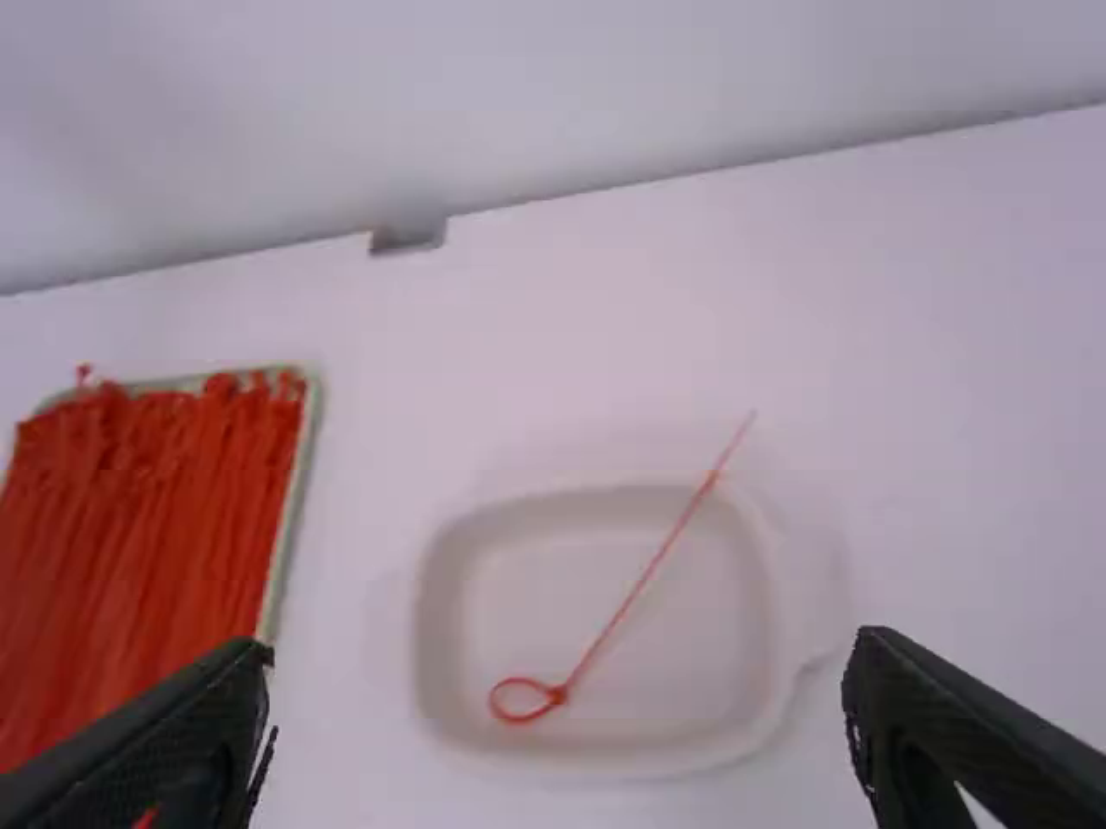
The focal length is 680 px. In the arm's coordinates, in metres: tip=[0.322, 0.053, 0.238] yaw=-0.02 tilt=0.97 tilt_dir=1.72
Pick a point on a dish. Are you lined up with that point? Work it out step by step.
Dish: pixel (424, 639)
Where the gripper would land if lowered straight down: (695, 749)
Offset right in the image: about -0.137 m
Offset up in the image: about 0.055 m
Image right, in the arm's axes = (cos(yaw), sin(yaw)) = (cos(-0.02), sin(-0.02)) = (1.000, -0.020)
Image up, in the arm's axes = (-sin(yaw), cos(yaw)) = (0.020, 1.000)
Move = offset right * image right + offset up * image up = -0.137 * (1.000, -0.020) + 0.055 * (0.020, 1.000) = (-0.136, 0.058) m
New position = tip + move = (0.322, 0.053) + (-0.136, 0.058) = (0.186, 0.111) m
Distance to move = sqrt((-0.136)^2 + 0.058^2) = 0.148 m
Lined up (within 0.02 m)? 0.148 >= 0.02, so no
